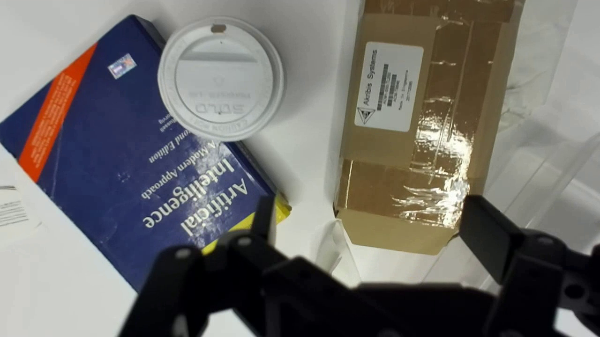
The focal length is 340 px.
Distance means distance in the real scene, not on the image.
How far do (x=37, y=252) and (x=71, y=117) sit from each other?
0.615 feet

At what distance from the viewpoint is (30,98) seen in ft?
1.06

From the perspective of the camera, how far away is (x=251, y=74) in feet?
0.79

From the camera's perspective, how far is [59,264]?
0.40 m

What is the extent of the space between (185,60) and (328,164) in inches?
7.64

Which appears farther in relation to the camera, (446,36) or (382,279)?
(382,279)

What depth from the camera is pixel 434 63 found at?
0.30m

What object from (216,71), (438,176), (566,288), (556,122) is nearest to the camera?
(566,288)

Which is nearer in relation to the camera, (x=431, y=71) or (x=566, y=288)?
(x=566, y=288)

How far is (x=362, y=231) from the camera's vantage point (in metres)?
0.35

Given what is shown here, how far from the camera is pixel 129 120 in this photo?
32.5 cm

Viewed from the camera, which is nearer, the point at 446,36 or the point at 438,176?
the point at 446,36

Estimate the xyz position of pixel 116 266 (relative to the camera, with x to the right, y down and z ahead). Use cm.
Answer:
(-19.1, 9.9, 35.1)

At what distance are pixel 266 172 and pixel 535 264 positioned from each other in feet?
1.01

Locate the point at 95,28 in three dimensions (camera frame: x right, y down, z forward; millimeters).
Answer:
(-212, -145, 351)

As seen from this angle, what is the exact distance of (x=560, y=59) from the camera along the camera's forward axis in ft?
1.16

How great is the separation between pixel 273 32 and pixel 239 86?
0.14 meters

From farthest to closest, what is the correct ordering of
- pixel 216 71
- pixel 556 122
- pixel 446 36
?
1. pixel 556 122
2. pixel 446 36
3. pixel 216 71

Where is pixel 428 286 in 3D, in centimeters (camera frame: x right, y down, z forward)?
(3.6, 3.3, 9.7)

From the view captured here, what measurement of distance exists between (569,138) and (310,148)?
11.00 inches

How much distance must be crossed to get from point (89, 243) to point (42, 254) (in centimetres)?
5.9

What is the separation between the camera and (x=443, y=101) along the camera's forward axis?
0.31 m

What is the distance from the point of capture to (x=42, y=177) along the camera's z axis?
0.33 m
